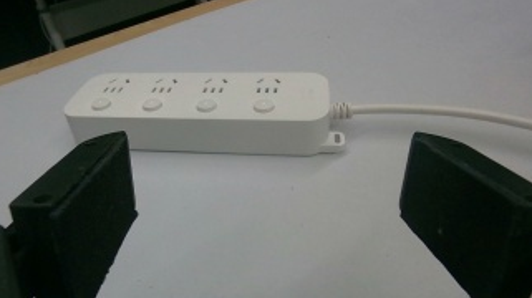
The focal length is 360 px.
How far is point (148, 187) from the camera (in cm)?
24.7
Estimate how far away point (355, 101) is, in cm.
30.4
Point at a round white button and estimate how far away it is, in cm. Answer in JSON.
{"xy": [264, 106], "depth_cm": 25.2}
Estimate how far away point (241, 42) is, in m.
0.418
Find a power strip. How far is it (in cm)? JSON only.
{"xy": [232, 113], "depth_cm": 25.3}
